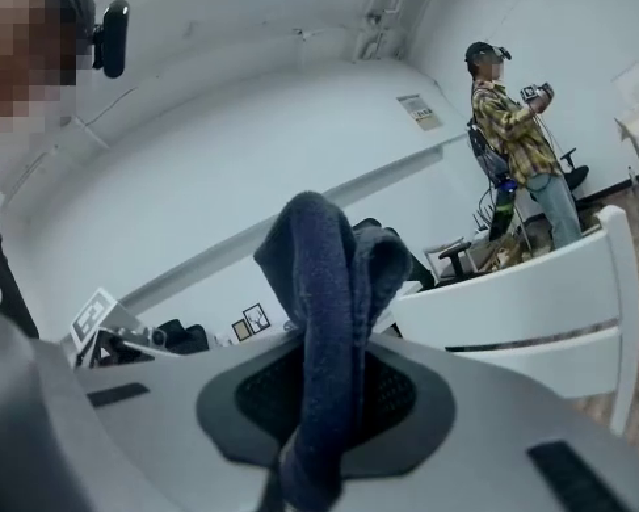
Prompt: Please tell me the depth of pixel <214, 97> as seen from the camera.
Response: 1.49 m

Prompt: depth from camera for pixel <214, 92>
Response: 1.50 m

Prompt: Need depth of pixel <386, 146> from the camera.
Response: 1.62 m

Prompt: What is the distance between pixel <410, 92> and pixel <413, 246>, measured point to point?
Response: 1.92 m

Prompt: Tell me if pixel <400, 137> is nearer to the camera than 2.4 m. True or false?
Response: True

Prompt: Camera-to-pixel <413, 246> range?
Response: 1.67 m

